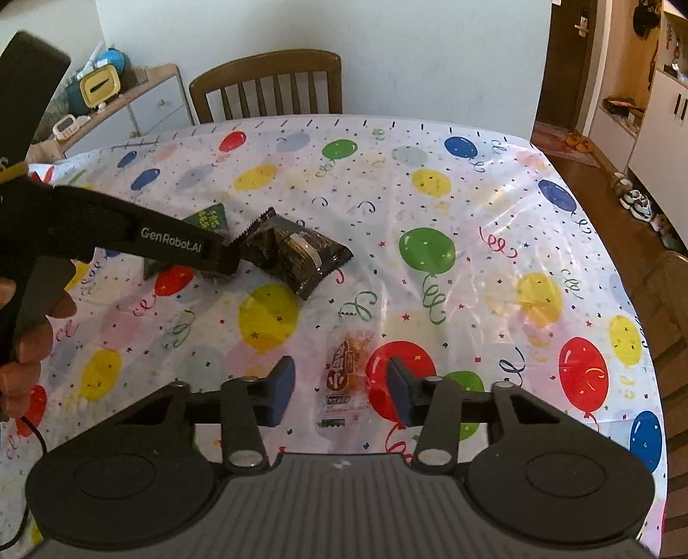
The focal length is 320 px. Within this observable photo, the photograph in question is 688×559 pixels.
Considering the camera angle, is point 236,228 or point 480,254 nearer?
point 480,254

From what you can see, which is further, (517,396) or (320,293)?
(320,293)

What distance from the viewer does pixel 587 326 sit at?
0.586 ft

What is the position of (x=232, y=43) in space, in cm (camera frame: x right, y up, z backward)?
(-36.5, 82.4, -81.4)

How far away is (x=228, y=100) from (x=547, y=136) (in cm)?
233.6

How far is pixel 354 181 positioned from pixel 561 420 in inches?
10.81

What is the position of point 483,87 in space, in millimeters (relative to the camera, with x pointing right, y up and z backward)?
(463, 646, -818)

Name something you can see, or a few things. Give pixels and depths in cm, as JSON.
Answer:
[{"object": "candy", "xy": [344, 379], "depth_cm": 17.5}]

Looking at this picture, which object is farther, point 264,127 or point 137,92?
point 137,92

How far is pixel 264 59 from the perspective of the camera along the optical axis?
2.403 ft

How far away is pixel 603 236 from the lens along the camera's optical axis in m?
1.28

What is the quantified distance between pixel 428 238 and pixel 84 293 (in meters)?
0.31

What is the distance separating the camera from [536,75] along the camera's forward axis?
72.9 cm

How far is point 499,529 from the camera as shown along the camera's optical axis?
35mm

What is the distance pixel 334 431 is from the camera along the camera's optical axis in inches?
6.14

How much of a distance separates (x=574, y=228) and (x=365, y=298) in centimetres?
21.7

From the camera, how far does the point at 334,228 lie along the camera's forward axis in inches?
10.04

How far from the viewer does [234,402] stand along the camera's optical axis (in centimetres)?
7.7
